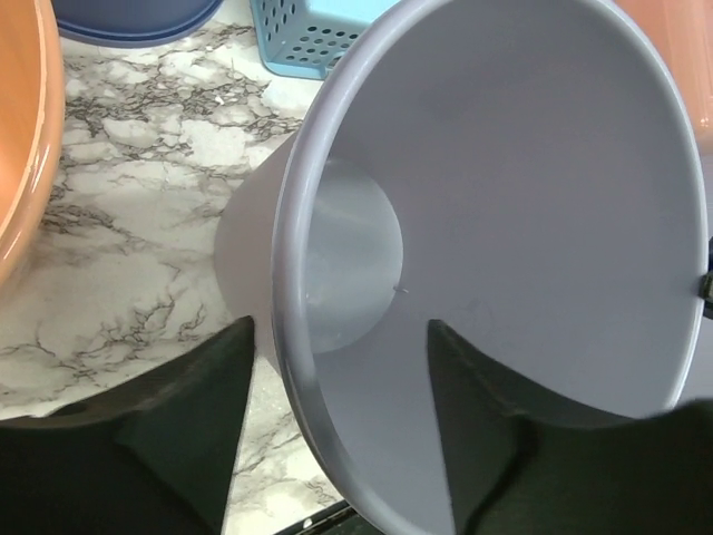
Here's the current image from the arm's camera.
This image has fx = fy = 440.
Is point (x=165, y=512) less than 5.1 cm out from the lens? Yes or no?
No

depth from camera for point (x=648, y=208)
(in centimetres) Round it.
About 25 cm

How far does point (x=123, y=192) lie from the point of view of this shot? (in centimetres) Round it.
About 35 cm

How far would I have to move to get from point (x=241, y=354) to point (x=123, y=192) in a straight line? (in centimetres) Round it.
About 28 cm

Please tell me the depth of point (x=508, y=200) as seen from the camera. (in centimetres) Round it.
About 29 cm

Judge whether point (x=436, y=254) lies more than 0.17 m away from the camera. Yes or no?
Yes

